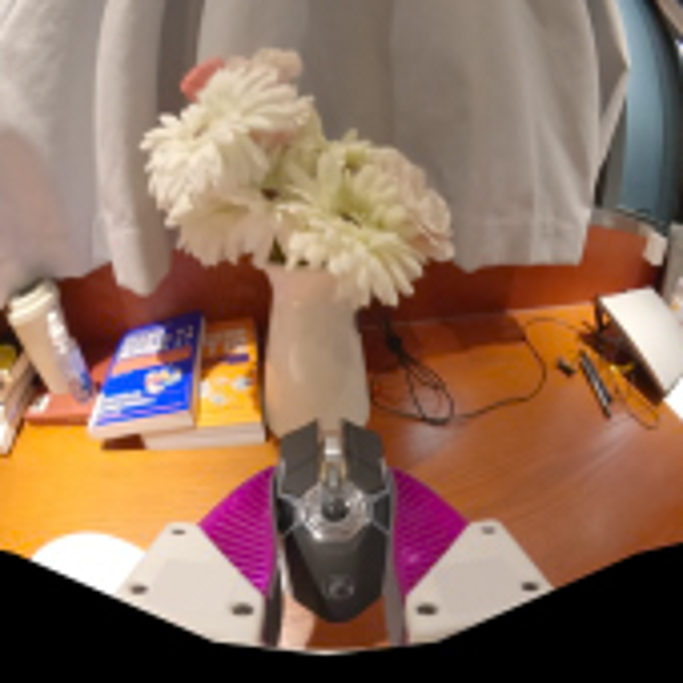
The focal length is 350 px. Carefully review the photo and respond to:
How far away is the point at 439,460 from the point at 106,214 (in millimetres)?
448

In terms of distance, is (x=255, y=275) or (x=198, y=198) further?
(x=255, y=275)

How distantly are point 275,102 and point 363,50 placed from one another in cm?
30.7

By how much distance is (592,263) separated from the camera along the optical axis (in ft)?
2.15

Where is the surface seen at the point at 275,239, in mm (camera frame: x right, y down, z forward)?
(-43, -67, 222)

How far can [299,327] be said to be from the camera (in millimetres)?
322

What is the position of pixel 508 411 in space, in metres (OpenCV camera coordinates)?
(0.231, 0.097, 0.441)

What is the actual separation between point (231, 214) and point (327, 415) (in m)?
0.23

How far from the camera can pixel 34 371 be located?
416mm

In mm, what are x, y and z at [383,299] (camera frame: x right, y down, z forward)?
(28, -28, 232)

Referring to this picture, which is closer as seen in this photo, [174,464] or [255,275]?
[174,464]

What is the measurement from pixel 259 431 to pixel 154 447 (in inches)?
5.25

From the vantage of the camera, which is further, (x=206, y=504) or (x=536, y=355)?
(x=536, y=355)

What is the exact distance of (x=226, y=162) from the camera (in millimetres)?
174

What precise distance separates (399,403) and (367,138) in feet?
1.19

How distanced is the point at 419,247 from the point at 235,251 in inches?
5.38

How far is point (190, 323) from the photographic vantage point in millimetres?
491

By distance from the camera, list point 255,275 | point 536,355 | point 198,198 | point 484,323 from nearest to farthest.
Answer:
1. point 198,198
2. point 255,275
3. point 536,355
4. point 484,323

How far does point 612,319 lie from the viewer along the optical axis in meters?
0.51

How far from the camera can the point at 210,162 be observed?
0.17 m

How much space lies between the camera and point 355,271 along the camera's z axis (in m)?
0.21

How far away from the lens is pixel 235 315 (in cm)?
53.6

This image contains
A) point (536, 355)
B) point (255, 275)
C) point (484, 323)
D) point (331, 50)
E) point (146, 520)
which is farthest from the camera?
point (484, 323)
